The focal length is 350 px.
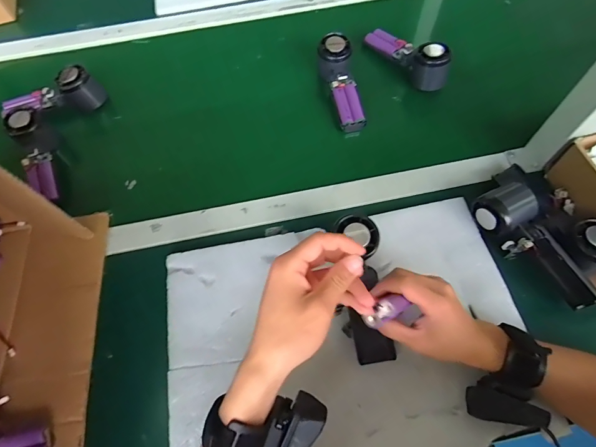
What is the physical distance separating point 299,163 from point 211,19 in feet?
1.07

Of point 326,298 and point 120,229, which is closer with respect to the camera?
point 326,298

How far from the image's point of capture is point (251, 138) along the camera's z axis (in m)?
0.64

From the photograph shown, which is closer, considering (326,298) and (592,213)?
(326,298)

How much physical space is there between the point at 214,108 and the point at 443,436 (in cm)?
57.7

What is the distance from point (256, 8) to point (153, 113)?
294mm

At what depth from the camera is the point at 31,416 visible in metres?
0.38

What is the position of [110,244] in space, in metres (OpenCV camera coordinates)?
(-0.253, 0.028, 0.478)

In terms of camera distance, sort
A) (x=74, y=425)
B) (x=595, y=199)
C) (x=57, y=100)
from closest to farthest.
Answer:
(x=74, y=425), (x=595, y=199), (x=57, y=100)

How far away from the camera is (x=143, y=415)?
0.39 m

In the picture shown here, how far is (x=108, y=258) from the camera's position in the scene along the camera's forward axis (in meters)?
0.47

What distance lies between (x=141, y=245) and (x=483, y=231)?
44.9cm

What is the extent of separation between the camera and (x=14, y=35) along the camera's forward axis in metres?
0.71

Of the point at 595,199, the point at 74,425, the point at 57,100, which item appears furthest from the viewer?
the point at 57,100

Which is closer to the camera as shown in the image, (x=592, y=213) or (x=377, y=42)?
(x=592, y=213)

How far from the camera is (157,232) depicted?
48.6 centimetres

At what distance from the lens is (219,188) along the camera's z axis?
2.121ft

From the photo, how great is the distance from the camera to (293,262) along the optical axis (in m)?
0.28

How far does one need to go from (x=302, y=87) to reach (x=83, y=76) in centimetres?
35.2

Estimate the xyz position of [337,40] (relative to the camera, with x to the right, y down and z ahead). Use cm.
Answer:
(6.3, -29.0, 56.0)

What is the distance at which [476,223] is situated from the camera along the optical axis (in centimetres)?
45.6

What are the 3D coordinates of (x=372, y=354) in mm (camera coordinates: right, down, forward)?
(82, 143, 386)

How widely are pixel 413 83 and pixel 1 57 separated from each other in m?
0.82
